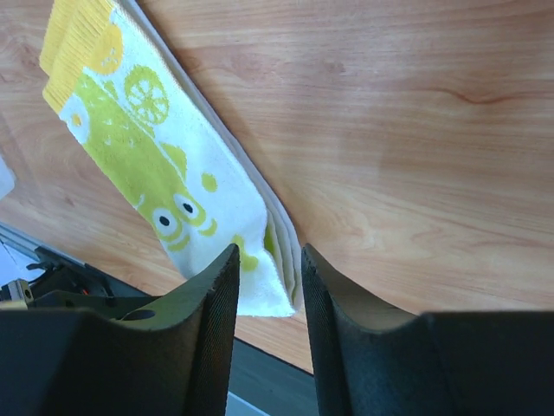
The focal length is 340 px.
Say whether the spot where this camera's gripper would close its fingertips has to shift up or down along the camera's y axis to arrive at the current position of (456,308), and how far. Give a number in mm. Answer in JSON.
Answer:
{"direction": "down", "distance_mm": 36}

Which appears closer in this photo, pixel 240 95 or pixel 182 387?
pixel 182 387

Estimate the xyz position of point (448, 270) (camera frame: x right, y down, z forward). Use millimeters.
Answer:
(91, 33, 172)

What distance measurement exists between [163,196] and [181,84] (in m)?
0.096

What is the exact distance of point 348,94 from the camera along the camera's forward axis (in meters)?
0.153

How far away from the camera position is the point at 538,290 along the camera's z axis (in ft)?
0.500

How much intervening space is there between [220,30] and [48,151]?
285 millimetres

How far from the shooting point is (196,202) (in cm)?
23.7

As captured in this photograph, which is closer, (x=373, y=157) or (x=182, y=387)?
(x=182, y=387)

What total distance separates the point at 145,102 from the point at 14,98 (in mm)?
227

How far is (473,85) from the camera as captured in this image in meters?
0.126

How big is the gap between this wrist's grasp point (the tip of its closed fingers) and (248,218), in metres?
0.069

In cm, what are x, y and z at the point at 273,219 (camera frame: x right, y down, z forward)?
(0.0, 0.8, 20.7)

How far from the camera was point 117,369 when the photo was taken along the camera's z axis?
0.039 m

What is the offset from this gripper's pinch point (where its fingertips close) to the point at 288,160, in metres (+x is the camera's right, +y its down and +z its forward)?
(0.010, -0.046, 0.042)

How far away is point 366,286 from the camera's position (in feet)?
0.685

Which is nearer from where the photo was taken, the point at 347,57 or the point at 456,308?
the point at 347,57

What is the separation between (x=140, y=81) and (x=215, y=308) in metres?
0.167

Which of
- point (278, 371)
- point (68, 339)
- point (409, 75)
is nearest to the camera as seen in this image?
point (68, 339)

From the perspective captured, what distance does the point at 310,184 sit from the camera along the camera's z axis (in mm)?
192

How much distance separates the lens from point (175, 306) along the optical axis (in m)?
0.081

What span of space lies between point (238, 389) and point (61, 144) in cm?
33.9

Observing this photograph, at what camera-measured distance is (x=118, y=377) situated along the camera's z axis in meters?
0.040

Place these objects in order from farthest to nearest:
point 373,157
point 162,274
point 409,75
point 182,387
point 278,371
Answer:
point 162,274 > point 278,371 > point 373,157 > point 409,75 > point 182,387

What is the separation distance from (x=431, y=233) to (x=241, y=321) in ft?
0.693

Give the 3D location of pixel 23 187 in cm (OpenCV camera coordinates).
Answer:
(-34.5, -2.6, 45.8)

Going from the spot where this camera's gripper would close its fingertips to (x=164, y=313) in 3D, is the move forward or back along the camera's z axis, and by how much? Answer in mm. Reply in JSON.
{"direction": "back", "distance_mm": 74}
